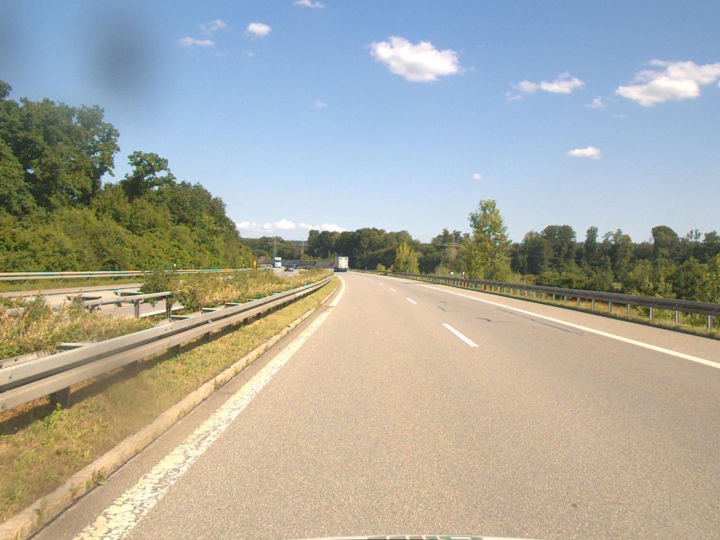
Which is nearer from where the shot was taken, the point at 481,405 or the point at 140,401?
the point at 140,401

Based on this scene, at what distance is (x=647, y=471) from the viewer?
543 cm

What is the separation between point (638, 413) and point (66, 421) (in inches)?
221

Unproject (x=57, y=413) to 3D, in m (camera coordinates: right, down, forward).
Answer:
(-2.66, 1.21, 6.51)

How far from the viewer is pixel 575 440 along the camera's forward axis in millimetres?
6426

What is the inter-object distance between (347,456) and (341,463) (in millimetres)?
124

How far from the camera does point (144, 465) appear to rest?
5622mm

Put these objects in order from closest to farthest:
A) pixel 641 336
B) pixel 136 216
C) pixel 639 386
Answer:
pixel 639 386
pixel 641 336
pixel 136 216

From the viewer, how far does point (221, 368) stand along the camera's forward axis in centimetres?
1005

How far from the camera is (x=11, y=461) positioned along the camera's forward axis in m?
5.16

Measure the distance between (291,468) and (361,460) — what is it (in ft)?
1.83

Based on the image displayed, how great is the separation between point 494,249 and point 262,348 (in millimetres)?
58817

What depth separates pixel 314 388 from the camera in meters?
9.12

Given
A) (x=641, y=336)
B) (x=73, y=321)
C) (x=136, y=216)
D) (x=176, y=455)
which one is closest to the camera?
(x=176, y=455)

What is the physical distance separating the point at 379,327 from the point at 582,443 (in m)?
12.1

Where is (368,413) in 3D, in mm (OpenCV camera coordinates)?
(88, 1421, 7552)

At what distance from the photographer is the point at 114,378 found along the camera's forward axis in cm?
819

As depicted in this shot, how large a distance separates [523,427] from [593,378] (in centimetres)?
355

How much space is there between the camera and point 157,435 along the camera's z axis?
6.44 m

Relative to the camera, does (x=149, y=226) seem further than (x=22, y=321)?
Yes

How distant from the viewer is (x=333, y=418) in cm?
740

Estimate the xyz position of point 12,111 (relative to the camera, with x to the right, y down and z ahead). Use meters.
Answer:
(-35.71, -15.54, 75.96)
